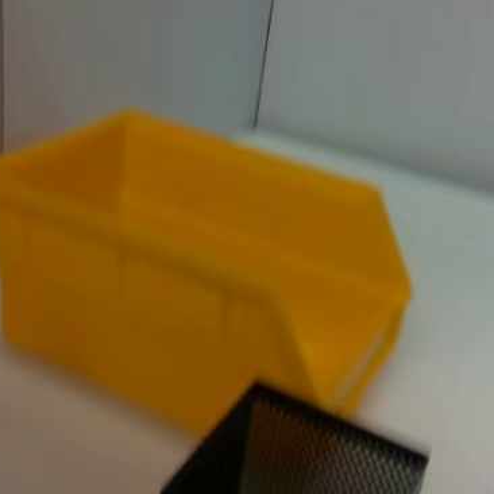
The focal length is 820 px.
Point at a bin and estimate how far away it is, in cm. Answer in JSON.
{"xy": [185, 265], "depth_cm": 39.3}
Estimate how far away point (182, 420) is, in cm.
44.4
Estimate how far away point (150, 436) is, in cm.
44.1
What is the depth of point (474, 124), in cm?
81.0
